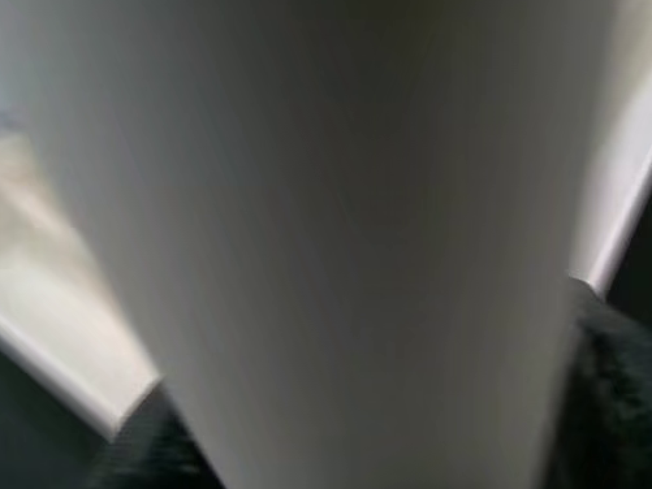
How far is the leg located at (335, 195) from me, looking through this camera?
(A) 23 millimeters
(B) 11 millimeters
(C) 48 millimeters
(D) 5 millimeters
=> (C) 48 millimeters
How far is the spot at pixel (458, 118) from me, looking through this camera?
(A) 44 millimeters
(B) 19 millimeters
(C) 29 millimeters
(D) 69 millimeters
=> (A) 44 millimeters
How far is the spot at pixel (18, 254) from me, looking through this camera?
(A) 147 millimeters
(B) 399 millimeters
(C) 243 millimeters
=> (C) 243 millimeters
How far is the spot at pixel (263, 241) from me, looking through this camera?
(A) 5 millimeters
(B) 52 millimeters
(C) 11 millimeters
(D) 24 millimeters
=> (B) 52 millimeters
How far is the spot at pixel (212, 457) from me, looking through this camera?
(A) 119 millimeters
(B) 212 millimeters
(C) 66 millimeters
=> (C) 66 millimeters
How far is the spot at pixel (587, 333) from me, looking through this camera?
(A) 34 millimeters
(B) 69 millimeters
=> (B) 69 millimeters
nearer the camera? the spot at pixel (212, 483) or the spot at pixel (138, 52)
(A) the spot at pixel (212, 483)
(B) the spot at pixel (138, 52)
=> (B) the spot at pixel (138, 52)
